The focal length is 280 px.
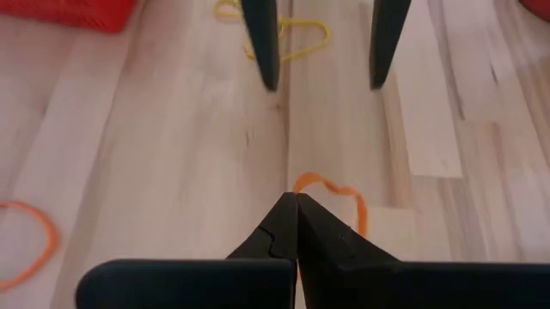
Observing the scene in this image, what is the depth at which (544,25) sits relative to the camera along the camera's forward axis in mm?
277

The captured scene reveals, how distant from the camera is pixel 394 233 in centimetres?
19.1

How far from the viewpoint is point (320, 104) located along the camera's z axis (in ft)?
0.742

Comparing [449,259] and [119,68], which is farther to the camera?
[119,68]

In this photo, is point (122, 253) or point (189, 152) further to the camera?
point (189, 152)

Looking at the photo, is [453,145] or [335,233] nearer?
[335,233]

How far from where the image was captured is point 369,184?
20.3 cm

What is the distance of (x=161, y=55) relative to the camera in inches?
9.22

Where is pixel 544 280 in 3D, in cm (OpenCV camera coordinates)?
(3.3, 1.5, 3.4)

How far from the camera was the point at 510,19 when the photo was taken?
27.7cm

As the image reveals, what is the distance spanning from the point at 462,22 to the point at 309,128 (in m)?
0.200

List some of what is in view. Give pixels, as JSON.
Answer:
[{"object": "orange rubber band", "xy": [331, 193]}]

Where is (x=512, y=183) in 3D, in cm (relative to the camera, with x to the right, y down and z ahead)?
(18.3, 2.1, 21.1)

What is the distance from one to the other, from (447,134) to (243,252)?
222mm

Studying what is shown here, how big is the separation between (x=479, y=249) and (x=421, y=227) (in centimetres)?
4.2

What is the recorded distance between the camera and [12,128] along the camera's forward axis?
20.3 centimetres

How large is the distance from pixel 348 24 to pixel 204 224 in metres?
0.219

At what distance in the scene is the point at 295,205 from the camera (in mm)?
91
